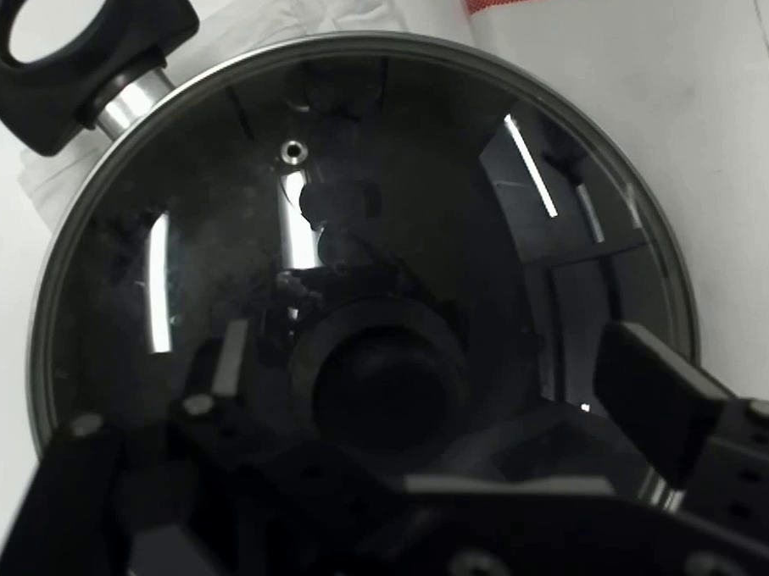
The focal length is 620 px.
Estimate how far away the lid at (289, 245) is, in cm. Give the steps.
Physical span ~ 22.8 cm
Edge pixels: (65, 223), (686, 284)
Span in pixels = sqrt((686 - 65)**2 + (284 - 223)**2) = 624 px
Depth = focal length * physical span / span in pixels = 620 * 22.8 / 624 = 22.7 cm
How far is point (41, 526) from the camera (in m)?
0.085
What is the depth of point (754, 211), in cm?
33.6
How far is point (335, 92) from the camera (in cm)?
22.8
